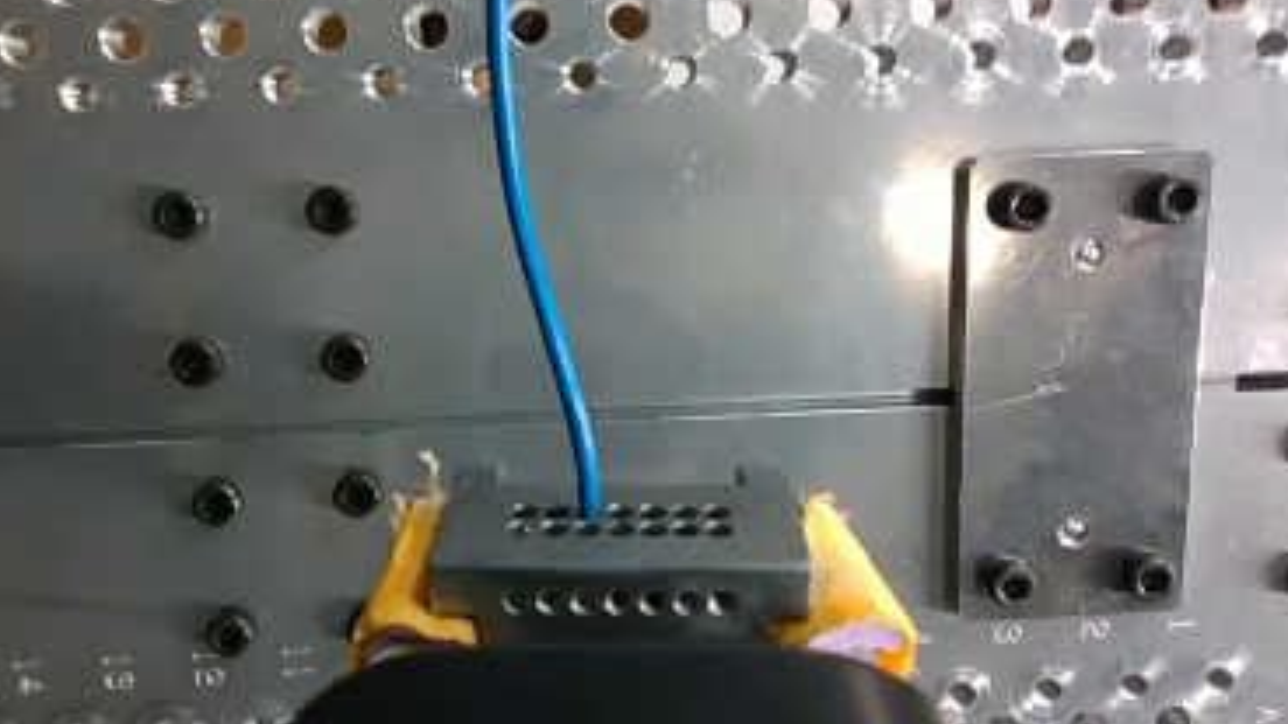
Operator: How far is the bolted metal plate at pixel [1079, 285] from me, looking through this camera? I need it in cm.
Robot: Approx. 22.0 cm.
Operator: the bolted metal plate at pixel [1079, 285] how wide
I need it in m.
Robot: Approx. 0.050 m.
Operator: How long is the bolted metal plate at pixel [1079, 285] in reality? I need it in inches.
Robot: Approx. 3.9 in.
